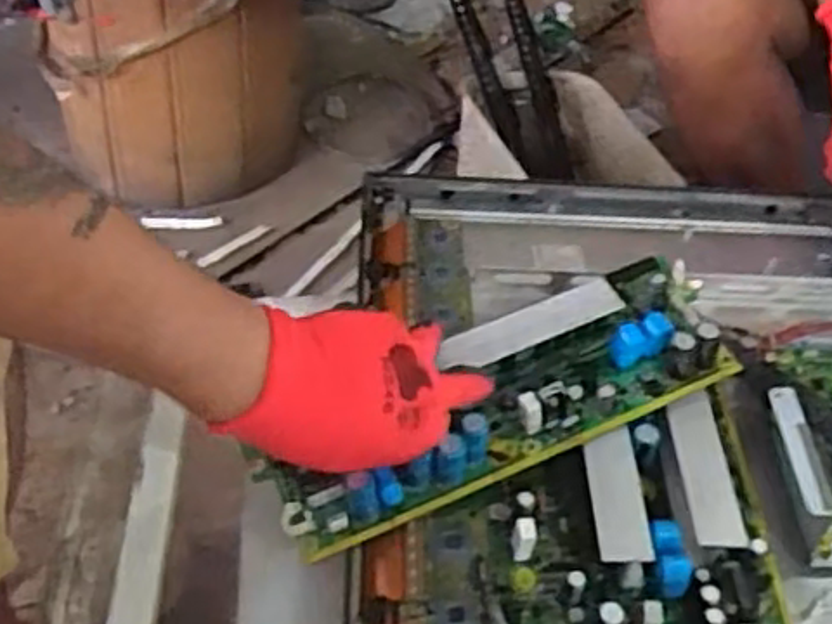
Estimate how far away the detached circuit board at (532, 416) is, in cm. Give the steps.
Endpoints: (276, 495), (697, 307)
Actual size ≈ 28.8 cm
Size in pixels = √((697 - 276)² + (495 - 307)²) = 461 px
Focal length ≈ 1000 px
Distance from the camera = focal length · actual size / size in pixels = 1000 · 28.8 / 461 = 62.5 cm
